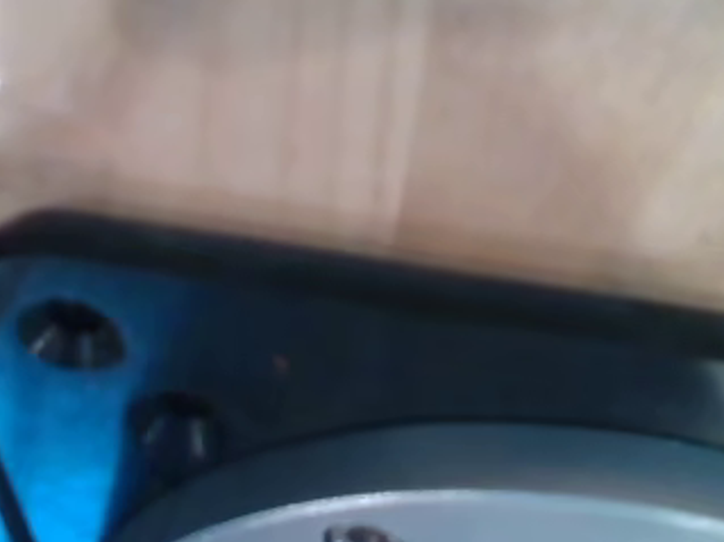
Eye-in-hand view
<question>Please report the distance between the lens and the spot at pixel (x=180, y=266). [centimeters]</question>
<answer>~12.7 cm</answer>
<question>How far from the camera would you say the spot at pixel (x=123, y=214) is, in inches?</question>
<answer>~5.1 in</answer>
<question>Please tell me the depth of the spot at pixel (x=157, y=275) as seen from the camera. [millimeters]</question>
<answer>~127 mm</answer>
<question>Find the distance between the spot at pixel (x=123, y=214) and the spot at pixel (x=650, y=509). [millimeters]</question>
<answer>~55 mm</answer>
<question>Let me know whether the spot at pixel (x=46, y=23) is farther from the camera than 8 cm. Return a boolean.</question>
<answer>true</answer>
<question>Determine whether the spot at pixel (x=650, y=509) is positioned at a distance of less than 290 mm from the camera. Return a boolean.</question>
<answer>true</answer>
